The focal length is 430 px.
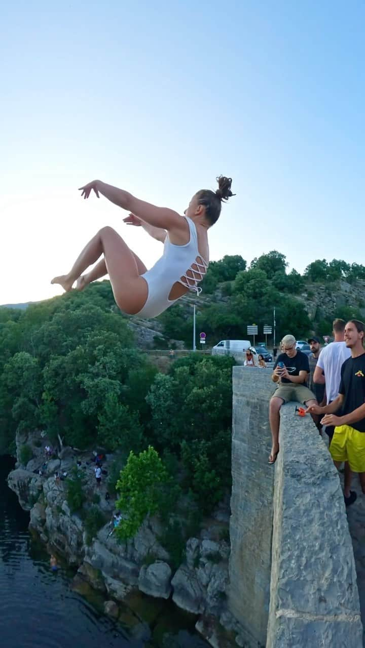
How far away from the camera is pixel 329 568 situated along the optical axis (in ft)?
7.59

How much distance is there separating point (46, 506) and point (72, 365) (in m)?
7.12

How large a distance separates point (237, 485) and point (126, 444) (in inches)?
296

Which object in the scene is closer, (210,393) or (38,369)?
(210,393)

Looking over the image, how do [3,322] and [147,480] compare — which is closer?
[147,480]

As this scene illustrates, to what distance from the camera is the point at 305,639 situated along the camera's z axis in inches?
77.2

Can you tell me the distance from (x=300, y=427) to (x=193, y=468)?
48.8 ft

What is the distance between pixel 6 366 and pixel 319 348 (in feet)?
71.2

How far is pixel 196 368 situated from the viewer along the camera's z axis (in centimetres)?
2216

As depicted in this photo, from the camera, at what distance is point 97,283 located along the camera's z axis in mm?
44406

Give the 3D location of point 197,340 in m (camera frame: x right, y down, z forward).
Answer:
(1.37, 1.50, 37.91)

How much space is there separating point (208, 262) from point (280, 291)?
160 ft

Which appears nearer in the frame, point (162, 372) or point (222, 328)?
point (162, 372)

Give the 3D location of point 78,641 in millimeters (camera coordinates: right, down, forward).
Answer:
(-3443, 10514, 14180)

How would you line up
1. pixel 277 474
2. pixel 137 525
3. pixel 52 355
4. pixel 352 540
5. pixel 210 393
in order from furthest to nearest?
pixel 52 355, pixel 210 393, pixel 137 525, pixel 352 540, pixel 277 474

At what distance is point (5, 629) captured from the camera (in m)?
14.8

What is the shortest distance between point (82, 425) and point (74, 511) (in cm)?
479

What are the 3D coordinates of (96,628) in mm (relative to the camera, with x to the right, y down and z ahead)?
(-2961, 10506, 14781)

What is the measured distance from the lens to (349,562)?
92.6 inches

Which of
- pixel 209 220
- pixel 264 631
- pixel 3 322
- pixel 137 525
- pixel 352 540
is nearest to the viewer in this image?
pixel 209 220

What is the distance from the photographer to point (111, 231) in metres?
3.34

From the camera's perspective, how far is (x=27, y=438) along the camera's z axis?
2786 centimetres

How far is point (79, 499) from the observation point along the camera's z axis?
19391 mm
